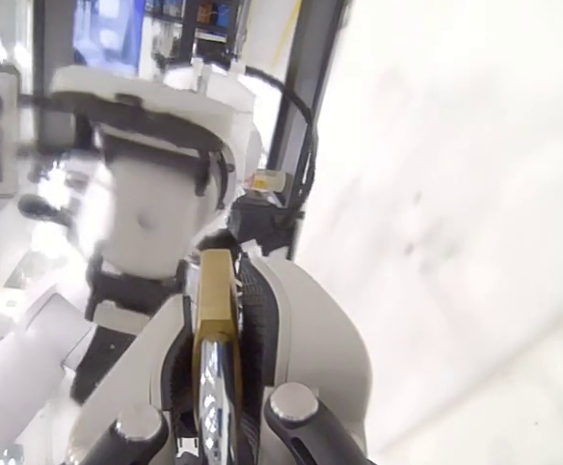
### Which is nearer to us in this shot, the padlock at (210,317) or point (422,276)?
Going with the padlock at (210,317).

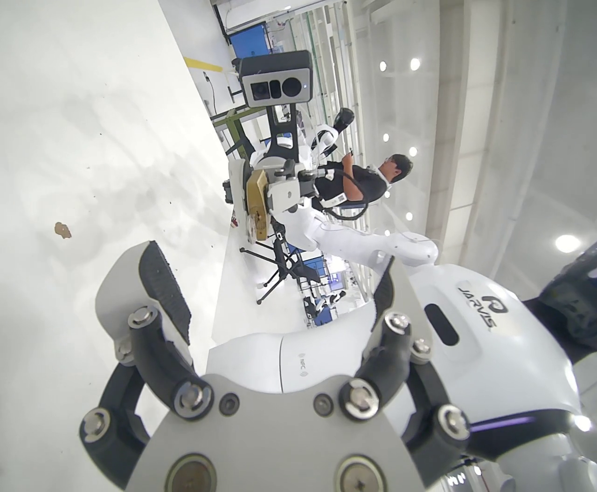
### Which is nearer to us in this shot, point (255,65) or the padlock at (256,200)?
Going with the padlock at (256,200).

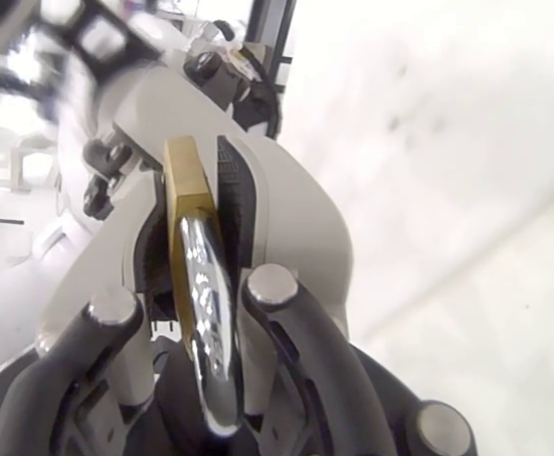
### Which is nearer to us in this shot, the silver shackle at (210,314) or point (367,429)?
Going with point (367,429).

